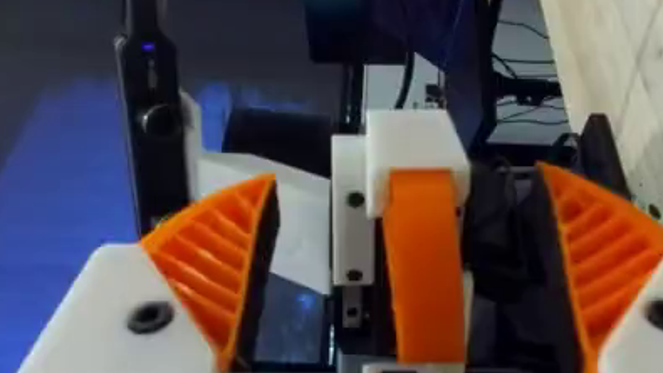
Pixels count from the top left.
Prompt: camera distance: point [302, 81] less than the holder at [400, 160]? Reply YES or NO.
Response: NO

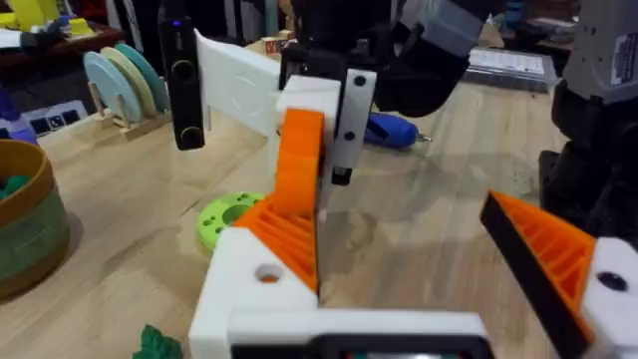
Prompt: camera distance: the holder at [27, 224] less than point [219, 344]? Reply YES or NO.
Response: NO

